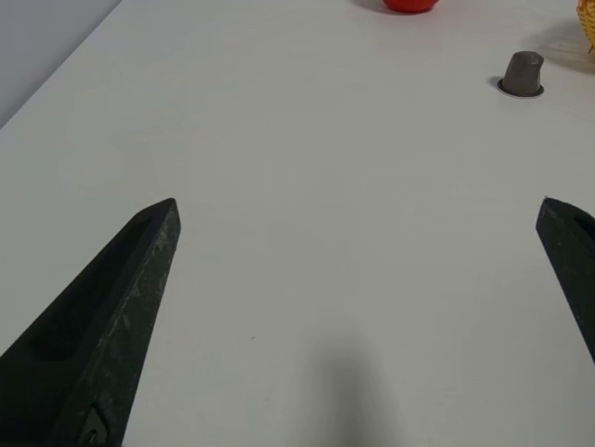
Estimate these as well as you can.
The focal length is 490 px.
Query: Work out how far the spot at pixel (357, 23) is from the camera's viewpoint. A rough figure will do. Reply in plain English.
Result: In camera coordinates, the spot at pixel (357, 23) has a depth of 50 centimetres.
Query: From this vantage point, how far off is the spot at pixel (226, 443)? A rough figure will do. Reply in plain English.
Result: From where the picture was taken, the spot at pixel (226, 443) is about 18 centimetres away.
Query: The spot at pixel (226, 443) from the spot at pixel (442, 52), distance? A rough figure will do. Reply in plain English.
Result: Straight-line distance, the spot at pixel (226, 443) to the spot at pixel (442, 52): 38 centimetres.
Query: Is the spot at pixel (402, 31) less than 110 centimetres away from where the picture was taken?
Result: Yes
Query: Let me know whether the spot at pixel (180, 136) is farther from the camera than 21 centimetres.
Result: Yes
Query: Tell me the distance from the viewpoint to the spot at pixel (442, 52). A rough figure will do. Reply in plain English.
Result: From the lens, the spot at pixel (442, 52) is about 44 centimetres away.
